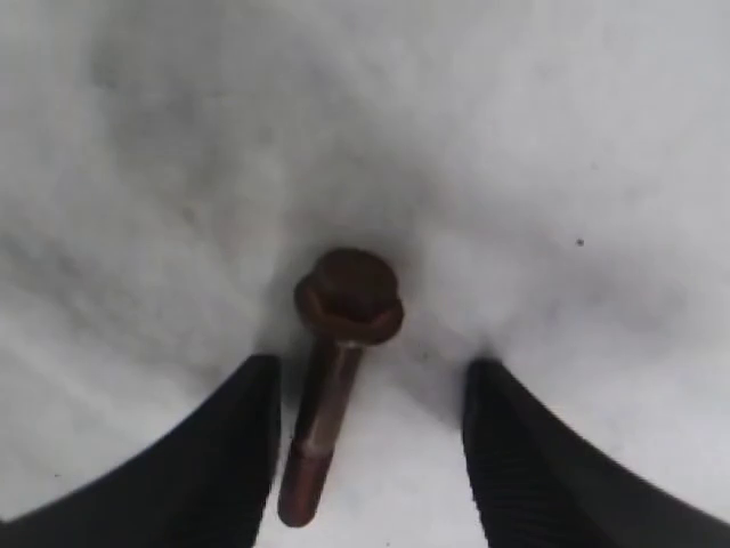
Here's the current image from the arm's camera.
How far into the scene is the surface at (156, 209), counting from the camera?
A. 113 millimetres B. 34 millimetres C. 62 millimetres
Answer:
A
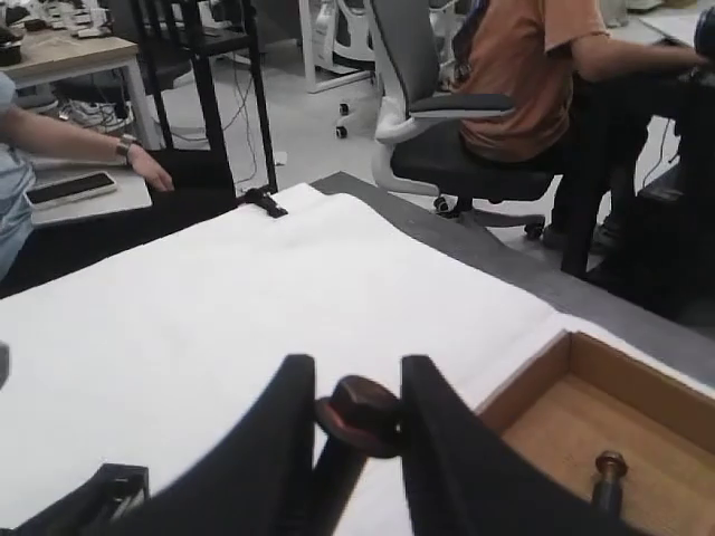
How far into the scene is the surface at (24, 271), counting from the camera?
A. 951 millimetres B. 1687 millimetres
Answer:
A
